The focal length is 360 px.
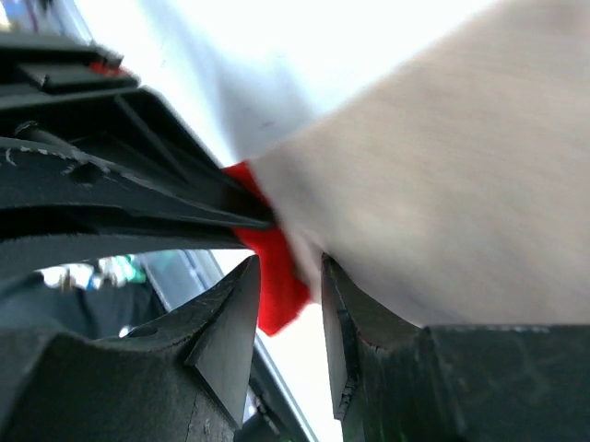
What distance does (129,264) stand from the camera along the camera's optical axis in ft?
2.22

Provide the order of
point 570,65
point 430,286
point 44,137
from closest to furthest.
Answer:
point 570,65 < point 44,137 < point 430,286

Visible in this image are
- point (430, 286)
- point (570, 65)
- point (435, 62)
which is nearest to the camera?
point (570, 65)

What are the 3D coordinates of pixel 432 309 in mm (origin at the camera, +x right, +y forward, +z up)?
(47, 129, -32)

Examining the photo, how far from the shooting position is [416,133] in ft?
0.32

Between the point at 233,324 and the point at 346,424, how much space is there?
1.51 inches

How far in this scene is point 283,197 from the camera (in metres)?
0.16

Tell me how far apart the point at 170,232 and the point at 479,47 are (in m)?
0.12

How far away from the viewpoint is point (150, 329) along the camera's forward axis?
77mm

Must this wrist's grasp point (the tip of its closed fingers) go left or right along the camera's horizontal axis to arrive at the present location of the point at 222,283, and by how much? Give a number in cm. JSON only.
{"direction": "left", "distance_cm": 1.9}

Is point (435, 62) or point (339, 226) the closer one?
point (435, 62)

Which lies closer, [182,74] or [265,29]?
[265,29]

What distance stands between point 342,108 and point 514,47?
0.06 m

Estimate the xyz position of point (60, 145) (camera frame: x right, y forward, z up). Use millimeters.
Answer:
(-70, 103, 21)

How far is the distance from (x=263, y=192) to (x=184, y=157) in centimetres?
3.7

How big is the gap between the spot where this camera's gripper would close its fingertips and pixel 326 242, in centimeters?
1.8

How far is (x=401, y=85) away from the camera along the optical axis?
9.4 centimetres

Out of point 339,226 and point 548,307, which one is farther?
point 339,226

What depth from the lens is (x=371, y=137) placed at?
0.363 ft

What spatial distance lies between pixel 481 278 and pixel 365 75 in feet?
0.23

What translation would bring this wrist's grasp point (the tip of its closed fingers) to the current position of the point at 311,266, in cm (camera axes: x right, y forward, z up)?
(0.9, 1.5, -0.3)

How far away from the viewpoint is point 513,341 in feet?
0.11

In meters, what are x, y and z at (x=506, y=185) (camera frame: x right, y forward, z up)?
(0.047, 0.084, 0.008)

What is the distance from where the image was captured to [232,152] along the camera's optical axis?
0.20m

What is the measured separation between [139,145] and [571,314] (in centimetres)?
14.9

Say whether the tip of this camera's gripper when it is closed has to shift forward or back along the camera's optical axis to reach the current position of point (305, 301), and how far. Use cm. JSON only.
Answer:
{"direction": "forward", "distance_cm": 2.7}

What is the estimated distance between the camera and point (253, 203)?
0.537 ft
